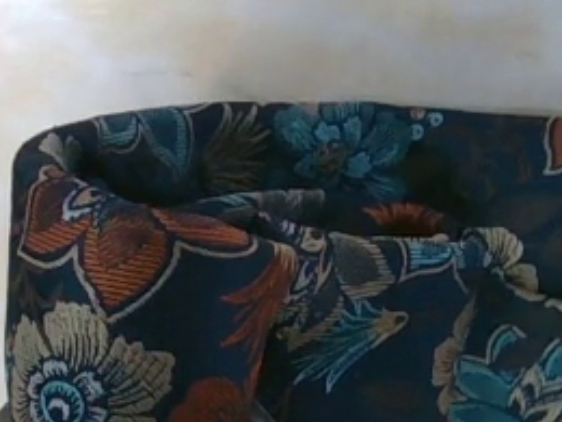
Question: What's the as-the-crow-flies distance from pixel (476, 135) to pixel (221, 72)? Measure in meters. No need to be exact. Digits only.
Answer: 0.05

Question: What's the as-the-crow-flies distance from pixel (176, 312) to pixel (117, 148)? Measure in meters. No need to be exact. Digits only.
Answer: 0.04

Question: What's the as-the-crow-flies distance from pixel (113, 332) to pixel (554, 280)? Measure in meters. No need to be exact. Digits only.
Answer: 0.10

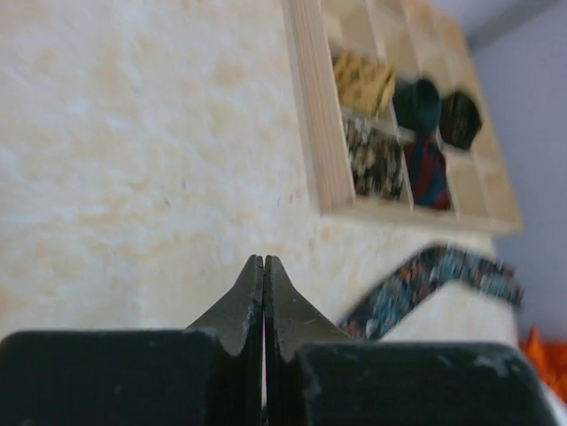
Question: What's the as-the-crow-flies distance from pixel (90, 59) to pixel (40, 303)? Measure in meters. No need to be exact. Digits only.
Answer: 0.21

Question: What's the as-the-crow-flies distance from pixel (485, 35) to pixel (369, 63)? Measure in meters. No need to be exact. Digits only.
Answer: 0.49

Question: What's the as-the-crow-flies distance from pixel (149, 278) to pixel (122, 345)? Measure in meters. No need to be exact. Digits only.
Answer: 0.28

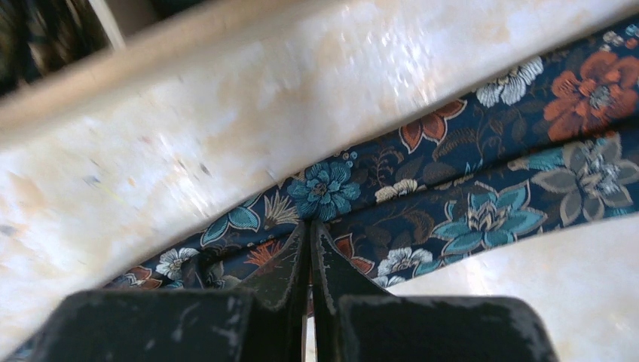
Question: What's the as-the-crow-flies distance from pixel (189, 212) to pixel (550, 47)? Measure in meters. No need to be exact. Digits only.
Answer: 0.16

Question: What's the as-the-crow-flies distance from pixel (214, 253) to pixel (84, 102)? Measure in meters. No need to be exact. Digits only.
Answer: 0.09

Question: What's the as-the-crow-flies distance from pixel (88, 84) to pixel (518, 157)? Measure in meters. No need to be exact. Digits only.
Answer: 0.18

